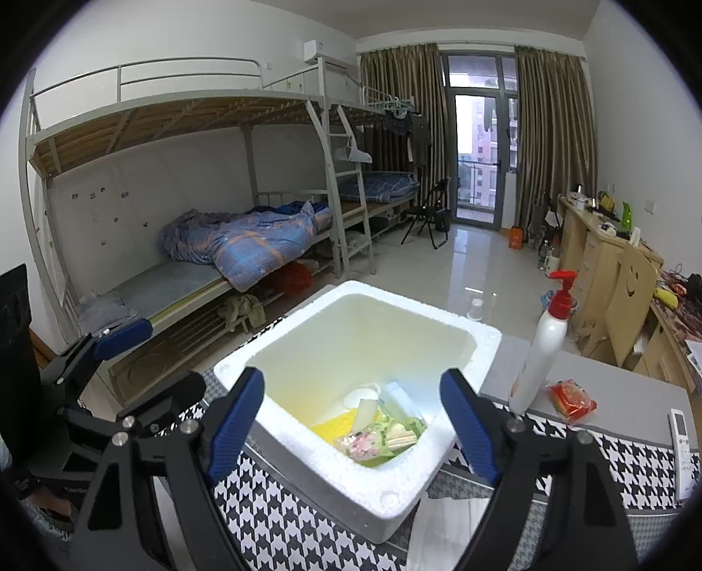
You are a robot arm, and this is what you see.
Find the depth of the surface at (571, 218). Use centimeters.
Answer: Roughly 170.4 cm.
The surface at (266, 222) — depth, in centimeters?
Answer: Roughly 154.6 cm.
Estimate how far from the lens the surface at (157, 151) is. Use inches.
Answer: Roughly 55.9 in.
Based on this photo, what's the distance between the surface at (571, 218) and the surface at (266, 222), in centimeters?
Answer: Roughly 250.4 cm.
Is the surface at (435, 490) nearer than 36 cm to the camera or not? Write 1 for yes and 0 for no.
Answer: 1
